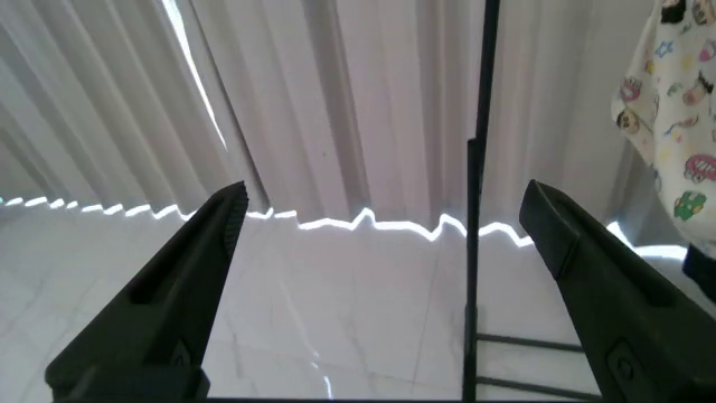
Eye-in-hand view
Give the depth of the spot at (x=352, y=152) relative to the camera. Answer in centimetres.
142.4
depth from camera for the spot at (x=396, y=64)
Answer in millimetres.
1069
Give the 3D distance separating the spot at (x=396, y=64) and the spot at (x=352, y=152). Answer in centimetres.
43.2
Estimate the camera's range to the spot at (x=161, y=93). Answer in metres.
1.385
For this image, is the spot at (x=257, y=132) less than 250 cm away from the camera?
Yes
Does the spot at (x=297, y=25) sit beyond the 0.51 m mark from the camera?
Yes
